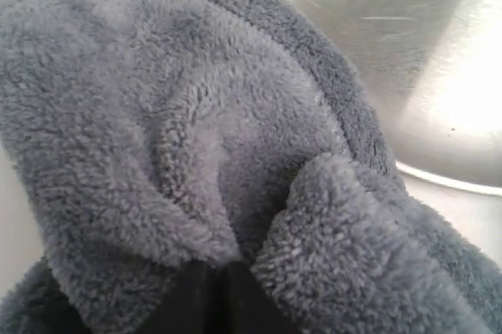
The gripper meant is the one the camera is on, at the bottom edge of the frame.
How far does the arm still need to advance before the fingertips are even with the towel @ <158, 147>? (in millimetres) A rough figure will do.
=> About 20 mm along the axis.
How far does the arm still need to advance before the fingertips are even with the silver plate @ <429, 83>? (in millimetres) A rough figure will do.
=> About 80 mm along the axis.
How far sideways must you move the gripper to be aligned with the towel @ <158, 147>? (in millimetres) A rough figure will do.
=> 16 mm to the left.
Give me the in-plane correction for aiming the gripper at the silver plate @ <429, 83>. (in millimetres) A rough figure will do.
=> 86 mm to the right and 51 mm up should do it.
